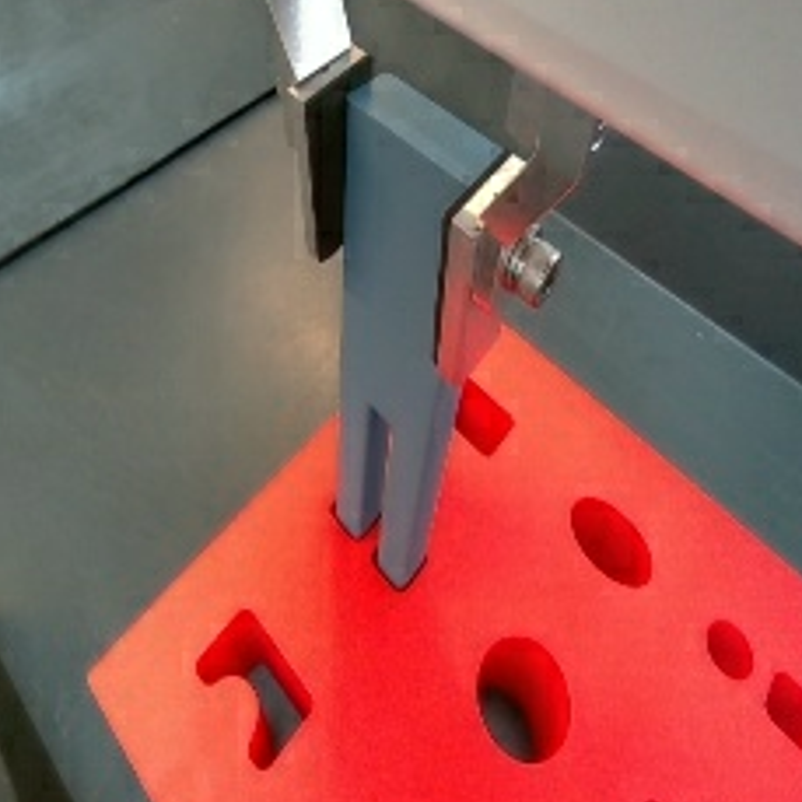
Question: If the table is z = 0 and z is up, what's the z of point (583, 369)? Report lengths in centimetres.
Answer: 0.0 centimetres

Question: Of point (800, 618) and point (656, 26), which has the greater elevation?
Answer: point (656, 26)

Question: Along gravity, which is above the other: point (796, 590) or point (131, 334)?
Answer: point (796, 590)

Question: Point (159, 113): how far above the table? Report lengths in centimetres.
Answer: 2.0 centimetres

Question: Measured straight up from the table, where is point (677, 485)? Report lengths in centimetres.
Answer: 5.0 centimetres

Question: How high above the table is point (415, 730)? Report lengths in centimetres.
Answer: 5.0 centimetres

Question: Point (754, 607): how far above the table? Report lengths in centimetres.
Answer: 5.0 centimetres

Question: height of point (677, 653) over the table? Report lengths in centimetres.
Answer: 5.0 centimetres

